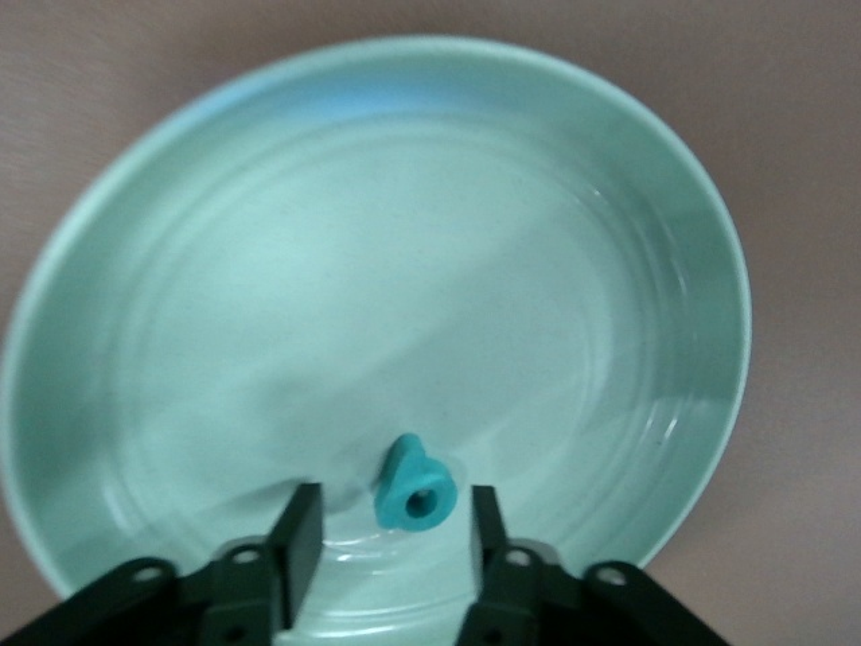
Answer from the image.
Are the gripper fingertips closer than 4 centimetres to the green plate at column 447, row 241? no
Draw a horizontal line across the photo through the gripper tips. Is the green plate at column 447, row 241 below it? no
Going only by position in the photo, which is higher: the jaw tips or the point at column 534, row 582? the jaw tips
